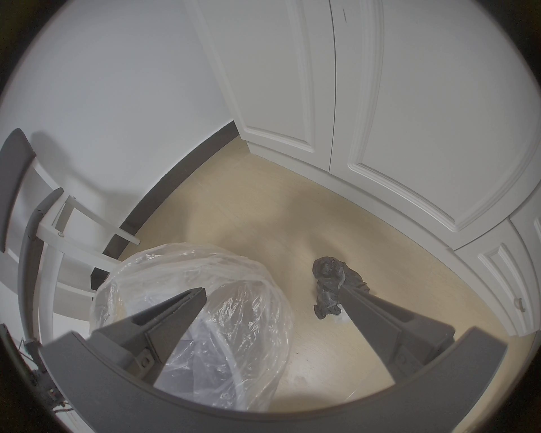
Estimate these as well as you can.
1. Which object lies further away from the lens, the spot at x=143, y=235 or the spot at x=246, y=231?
I think the spot at x=143, y=235.
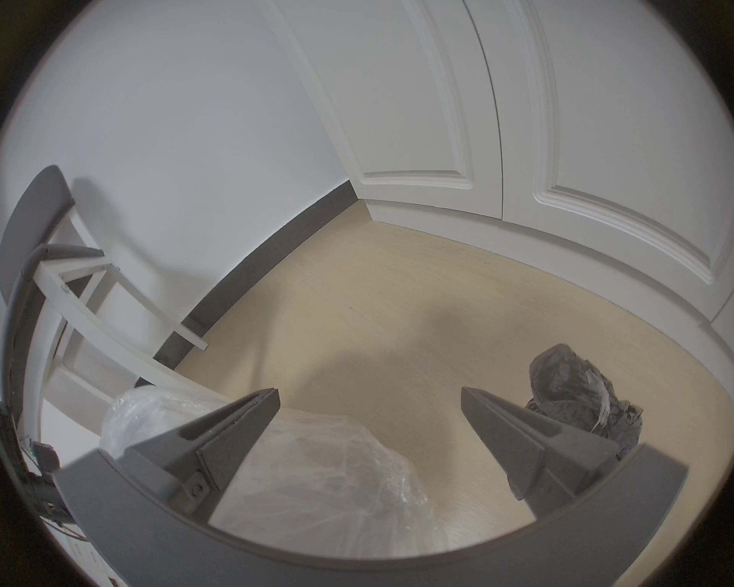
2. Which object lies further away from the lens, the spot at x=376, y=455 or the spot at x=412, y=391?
I think the spot at x=412, y=391.
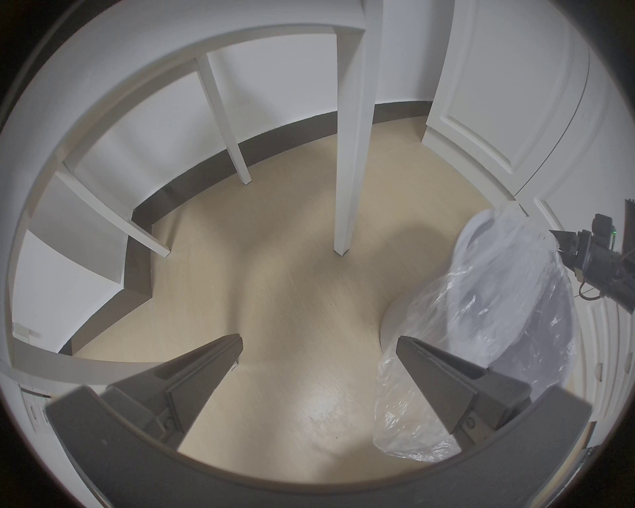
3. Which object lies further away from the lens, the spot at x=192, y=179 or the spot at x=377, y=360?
I think the spot at x=192, y=179.
